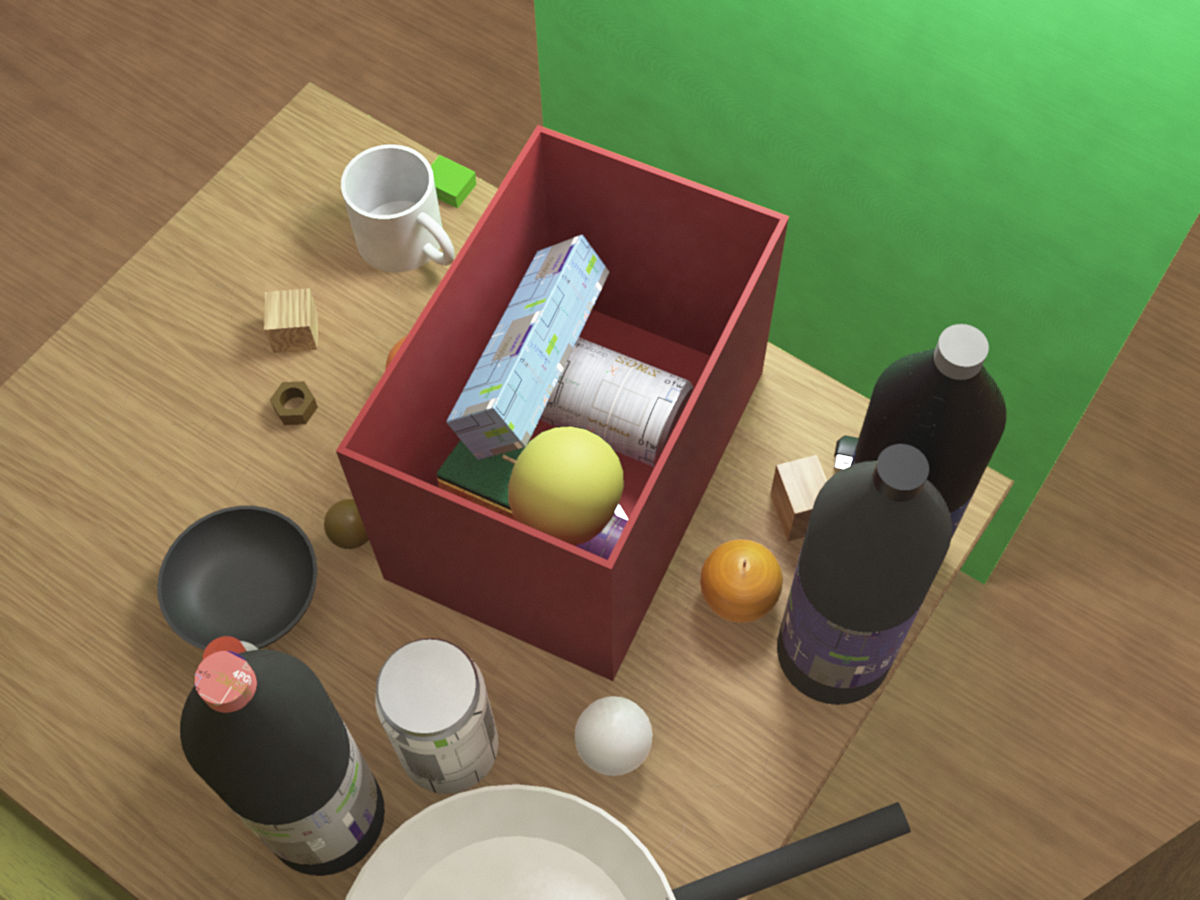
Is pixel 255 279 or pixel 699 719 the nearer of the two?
pixel 699 719

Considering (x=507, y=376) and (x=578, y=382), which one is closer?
(x=507, y=376)

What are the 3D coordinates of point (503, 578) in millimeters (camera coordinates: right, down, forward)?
(-68, 90, 1030)

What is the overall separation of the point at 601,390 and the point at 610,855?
35.2cm

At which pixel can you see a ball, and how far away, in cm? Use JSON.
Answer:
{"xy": [345, 525], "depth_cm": 114.0}

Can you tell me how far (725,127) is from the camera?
5.515 feet

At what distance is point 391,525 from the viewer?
1.041 meters

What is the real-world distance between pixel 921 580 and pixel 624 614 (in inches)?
9.11

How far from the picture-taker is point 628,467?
1.199 metres

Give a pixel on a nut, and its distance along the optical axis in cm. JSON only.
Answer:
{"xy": [290, 393], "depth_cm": 122.9}

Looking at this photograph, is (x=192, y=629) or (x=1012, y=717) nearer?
(x=192, y=629)

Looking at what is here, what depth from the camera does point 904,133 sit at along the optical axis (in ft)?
4.947

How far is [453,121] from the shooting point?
2.563 meters

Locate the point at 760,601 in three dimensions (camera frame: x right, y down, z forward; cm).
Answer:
(12.0, 11.3, 109.8)

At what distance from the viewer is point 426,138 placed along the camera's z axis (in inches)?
100.26

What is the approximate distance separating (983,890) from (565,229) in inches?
47.55

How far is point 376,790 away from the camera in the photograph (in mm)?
1043

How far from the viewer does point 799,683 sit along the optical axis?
1100 millimetres

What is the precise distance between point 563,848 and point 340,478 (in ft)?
1.161
